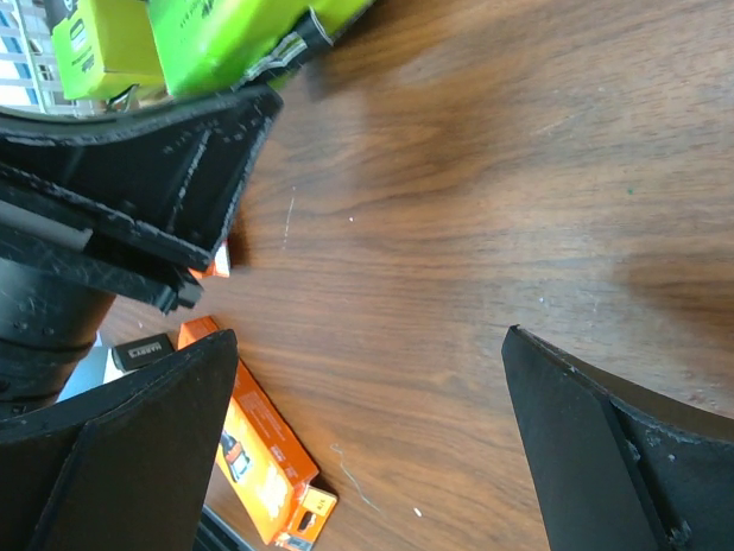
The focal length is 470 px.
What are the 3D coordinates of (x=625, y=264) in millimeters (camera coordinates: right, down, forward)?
(90, -4, 161)

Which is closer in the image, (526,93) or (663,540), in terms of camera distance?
(663,540)

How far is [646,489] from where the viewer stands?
0.072 metres

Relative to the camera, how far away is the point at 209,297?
1.351ft

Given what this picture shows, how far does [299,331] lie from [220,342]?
0.606ft

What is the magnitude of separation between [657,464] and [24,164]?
18.9cm

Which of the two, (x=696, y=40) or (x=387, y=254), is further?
(x=387, y=254)

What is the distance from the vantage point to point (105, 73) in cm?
28.7

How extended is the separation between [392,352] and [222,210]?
0.383ft

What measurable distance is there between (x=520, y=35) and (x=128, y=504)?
0.184 meters

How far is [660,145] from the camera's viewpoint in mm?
145

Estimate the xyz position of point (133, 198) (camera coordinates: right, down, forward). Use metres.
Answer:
(-0.091, -0.030, 0.183)

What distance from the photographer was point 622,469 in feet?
0.257

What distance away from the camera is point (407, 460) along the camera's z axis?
269 millimetres

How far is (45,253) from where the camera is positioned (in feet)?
0.506

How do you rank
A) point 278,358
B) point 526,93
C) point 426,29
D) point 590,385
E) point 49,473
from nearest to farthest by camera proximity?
point 49,473 → point 590,385 → point 526,93 → point 426,29 → point 278,358

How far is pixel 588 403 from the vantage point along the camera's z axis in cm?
9.0

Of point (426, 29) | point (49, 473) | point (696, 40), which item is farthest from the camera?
point (426, 29)

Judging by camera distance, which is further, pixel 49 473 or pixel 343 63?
pixel 343 63

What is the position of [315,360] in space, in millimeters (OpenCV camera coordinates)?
(-35, 57, 313)

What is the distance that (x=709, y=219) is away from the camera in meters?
0.140

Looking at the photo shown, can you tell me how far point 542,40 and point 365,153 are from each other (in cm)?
9.9
